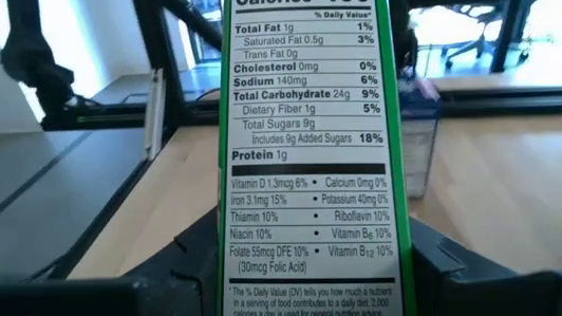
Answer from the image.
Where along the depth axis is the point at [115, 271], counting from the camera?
0.343 metres
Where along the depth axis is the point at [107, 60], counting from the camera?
3.504 metres
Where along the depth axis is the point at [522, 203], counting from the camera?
0.381 metres
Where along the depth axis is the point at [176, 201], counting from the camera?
0.430 metres
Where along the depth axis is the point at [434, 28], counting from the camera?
3.150 metres
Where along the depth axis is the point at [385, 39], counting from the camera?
0.085 metres
